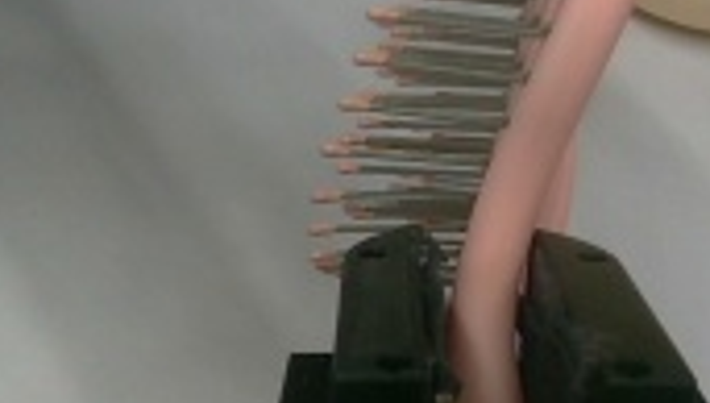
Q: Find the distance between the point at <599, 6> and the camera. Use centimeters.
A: 8.4 centimeters or so.
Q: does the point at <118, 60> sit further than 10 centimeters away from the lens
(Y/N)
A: Y
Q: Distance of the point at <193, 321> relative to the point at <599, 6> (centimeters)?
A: That's roughly 12.9 centimeters.
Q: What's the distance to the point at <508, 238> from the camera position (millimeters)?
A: Its depth is about 83 millimeters.
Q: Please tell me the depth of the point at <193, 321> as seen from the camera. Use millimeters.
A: 191 millimeters.
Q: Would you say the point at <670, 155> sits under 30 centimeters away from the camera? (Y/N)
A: Y
